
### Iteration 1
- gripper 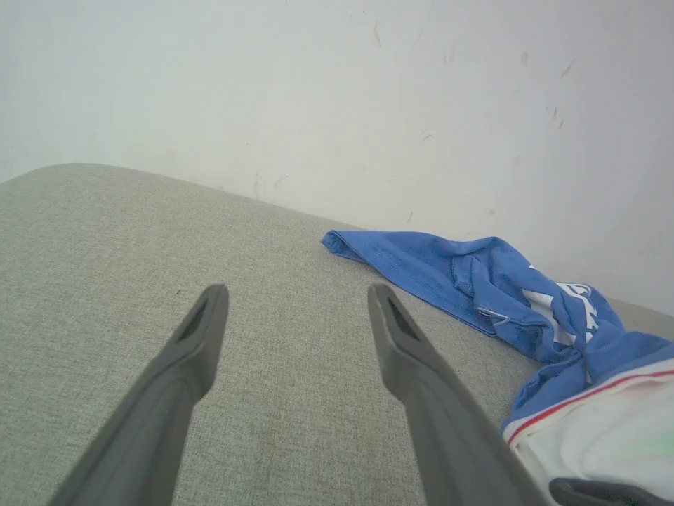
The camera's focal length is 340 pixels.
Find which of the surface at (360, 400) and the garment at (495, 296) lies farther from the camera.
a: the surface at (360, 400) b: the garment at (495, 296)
b
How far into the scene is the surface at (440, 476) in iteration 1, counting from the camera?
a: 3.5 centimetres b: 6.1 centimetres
b

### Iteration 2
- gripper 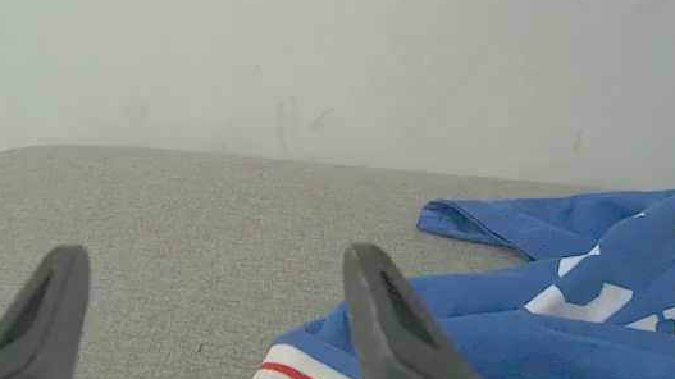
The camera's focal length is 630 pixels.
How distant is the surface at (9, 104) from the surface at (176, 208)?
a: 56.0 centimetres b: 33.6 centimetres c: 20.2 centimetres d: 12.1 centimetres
b
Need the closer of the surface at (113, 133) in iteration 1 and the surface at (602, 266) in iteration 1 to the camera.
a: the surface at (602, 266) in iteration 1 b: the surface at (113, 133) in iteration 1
b
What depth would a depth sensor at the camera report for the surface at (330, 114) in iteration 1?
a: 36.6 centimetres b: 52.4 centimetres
b
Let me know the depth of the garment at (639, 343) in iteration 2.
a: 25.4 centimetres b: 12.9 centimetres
a
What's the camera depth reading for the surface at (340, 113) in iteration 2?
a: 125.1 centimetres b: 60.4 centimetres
b
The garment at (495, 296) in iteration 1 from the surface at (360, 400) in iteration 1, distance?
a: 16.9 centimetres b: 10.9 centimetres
a
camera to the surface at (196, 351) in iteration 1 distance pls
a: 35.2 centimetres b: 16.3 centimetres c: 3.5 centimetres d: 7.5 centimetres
d
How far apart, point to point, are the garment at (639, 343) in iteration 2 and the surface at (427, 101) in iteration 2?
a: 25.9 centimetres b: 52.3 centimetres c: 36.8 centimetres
c
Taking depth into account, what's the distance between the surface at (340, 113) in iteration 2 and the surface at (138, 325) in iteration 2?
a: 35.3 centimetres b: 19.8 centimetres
a
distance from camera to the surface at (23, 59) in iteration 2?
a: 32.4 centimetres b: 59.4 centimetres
b
